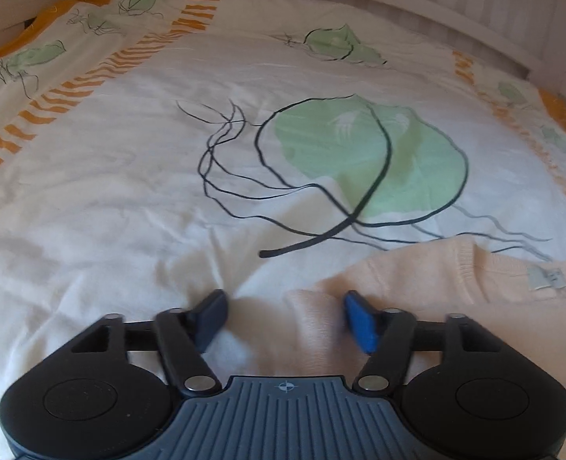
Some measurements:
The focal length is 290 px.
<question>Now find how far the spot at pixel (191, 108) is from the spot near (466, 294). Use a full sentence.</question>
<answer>The distance from the spot near (466, 294) to the spot at pixel (191, 108) is 32.0 cm.</answer>
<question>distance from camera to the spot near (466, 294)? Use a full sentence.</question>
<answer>The z-distance from the camera to the spot near (466, 294) is 15.3 cm.</answer>
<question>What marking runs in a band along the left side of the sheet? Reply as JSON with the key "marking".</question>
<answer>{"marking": "stripes"}</answer>
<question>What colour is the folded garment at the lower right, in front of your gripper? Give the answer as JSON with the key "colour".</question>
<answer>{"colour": "beige"}</answer>
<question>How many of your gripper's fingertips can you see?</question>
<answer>Two</answer>
